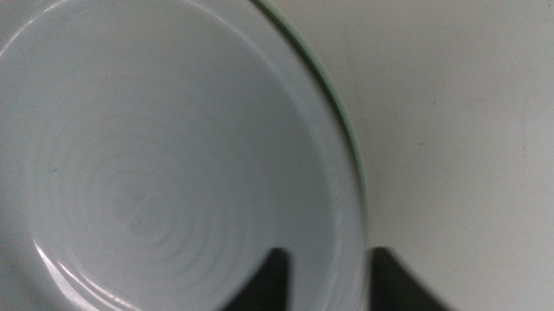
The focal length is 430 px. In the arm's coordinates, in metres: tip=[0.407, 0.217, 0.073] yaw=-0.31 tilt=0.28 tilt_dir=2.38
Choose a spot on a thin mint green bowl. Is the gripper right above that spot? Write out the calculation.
Thin mint green bowl: at (330, 96)
Going straight down, the gripper lands at: (357, 214)
Error right in the picture ≈ -0.011 m
Error up in the picture ≈ 0.048 m
Picture right, in the arm's axes = (cos(yaw), sin(yaw)) = (cos(-0.31), sin(-0.31)) = (0.952, -0.305)
Picture up, in the arm's axes = (-sin(yaw), cos(yaw)) = (0.305, 0.952)
Move = error right * picture right + error up * picture up = -0.011 * (0.952, -0.305) + 0.048 * (0.305, 0.952) = (0.004, 0.049) m
New position = tip + move = (0.407, 0.217) + (0.004, 0.049) = (0.411, 0.266) m
Distance to move = sqrt(0.004^2 + 0.049^2) = 0.049 m
Lined up (within 0.02 m)? 0.049 >= 0.02, so no
